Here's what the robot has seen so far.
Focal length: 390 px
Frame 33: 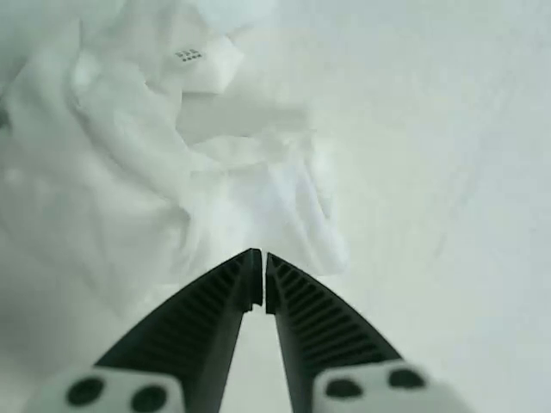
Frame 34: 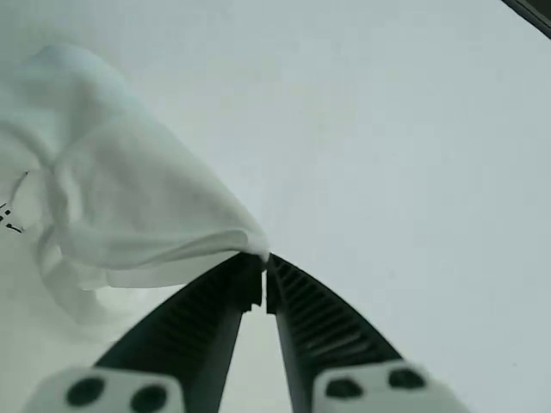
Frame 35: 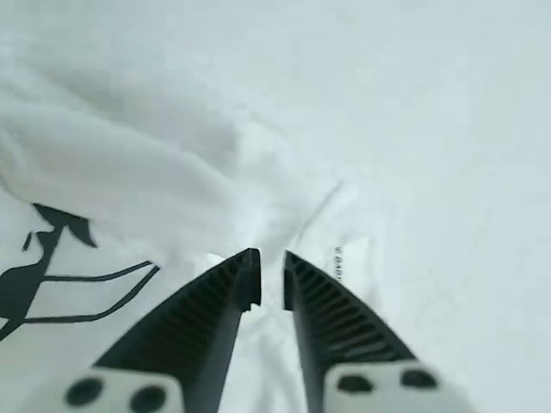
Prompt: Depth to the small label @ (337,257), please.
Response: 19.7 centimeters

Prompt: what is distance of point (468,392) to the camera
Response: 20.9 centimeters

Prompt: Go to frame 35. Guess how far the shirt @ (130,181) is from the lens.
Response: 18.1 centimeters

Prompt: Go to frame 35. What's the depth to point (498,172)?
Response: 21.4 centimeters

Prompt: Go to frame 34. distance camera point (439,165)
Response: 33.1 centimeters

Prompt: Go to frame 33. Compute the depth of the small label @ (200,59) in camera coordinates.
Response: 18.9 centimeters

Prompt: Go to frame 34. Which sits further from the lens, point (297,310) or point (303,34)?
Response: Point (303,34)

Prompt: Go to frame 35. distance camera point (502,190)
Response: 21.4 centimeters

